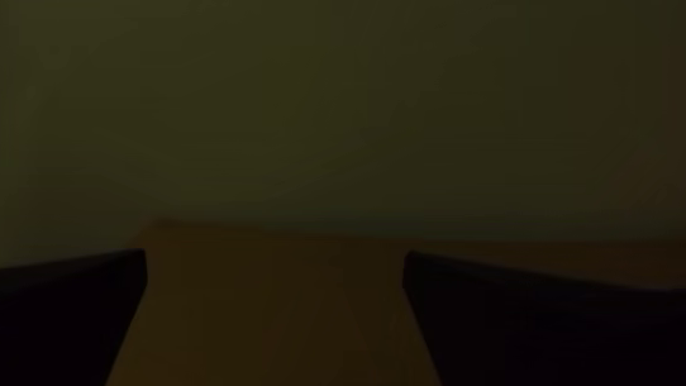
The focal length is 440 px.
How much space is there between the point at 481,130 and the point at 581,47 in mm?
207

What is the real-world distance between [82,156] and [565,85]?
721mm

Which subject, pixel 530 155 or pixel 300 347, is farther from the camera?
pixel 530 155

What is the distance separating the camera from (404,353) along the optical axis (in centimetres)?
32.4

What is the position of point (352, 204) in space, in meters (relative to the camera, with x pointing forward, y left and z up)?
(0.604, -0.013, -0.016)

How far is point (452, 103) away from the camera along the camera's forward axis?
0.570m

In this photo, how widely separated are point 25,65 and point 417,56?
1.928 ft

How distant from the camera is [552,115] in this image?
0.579 metres

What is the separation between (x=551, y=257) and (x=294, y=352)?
388 millimetres

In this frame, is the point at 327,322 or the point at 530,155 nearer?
the point at 327,322

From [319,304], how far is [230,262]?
12.1 centimetres

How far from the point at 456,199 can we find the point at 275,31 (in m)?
0.337

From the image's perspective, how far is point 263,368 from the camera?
0.958ft

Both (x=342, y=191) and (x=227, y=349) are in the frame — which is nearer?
(x=227, y=349)

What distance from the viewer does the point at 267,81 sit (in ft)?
1.814

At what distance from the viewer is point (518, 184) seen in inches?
23.83

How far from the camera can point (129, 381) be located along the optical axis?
25.0 cm

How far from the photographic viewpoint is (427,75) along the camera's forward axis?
1.833ft

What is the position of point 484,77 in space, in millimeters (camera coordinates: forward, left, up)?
(561, -196, 151)

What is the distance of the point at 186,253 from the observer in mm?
466

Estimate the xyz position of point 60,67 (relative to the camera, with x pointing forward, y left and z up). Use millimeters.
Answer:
(532, 416, 182)
